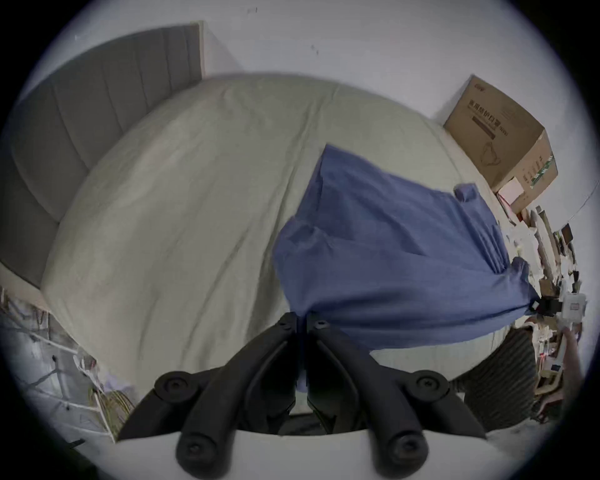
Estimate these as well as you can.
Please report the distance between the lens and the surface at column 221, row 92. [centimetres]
About 44.3 centimetres
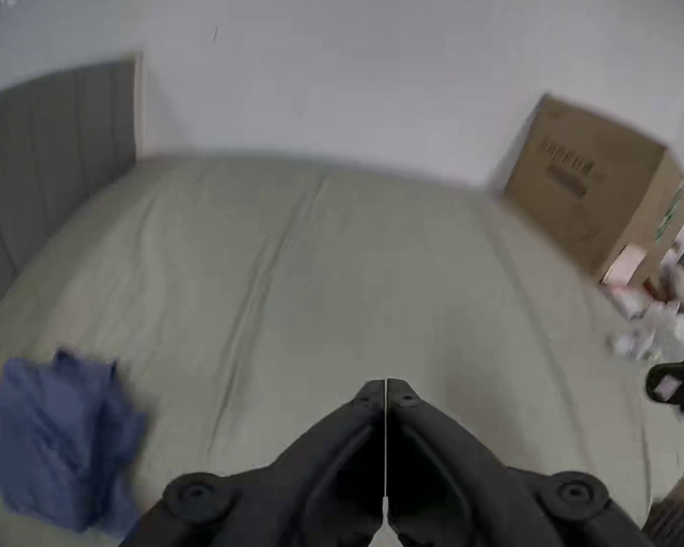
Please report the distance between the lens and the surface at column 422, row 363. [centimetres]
About 35.7 centimetres
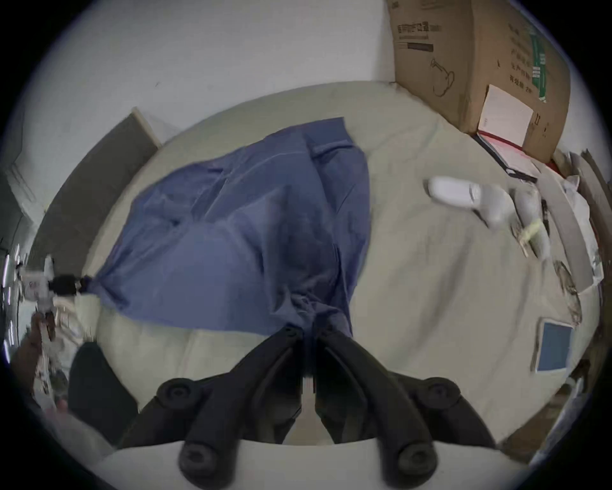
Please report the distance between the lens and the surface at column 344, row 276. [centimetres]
About 16.0 centimetres
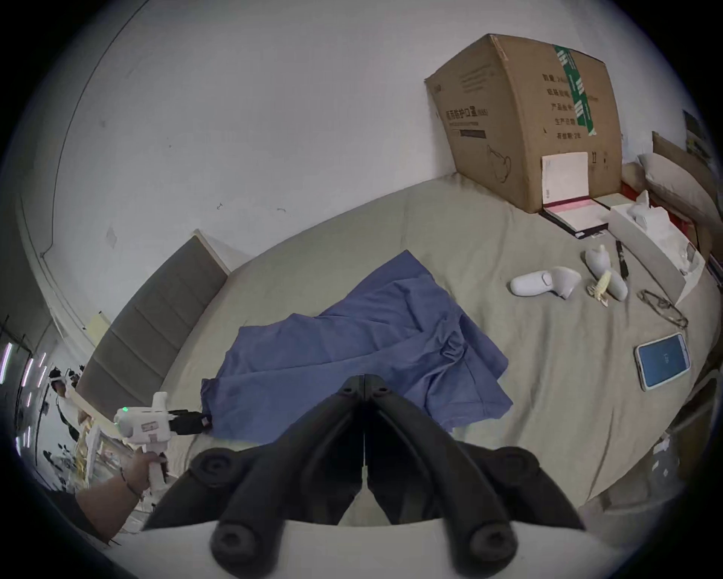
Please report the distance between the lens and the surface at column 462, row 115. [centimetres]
About 55.9 centimetres
